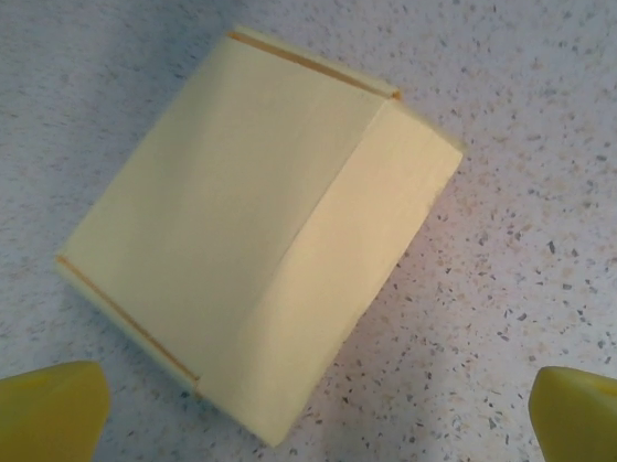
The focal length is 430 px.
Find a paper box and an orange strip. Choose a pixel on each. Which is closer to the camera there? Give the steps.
Paper box: at (268, 205), depth ≈ 18.3 cm
Orange strip: at (62, 260), depth ≈ 20.4 cm
Compare the depths: 18.3 < 20.4
Answer: paper box
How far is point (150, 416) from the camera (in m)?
0.212
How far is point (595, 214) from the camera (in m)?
0.187
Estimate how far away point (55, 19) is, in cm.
33.3
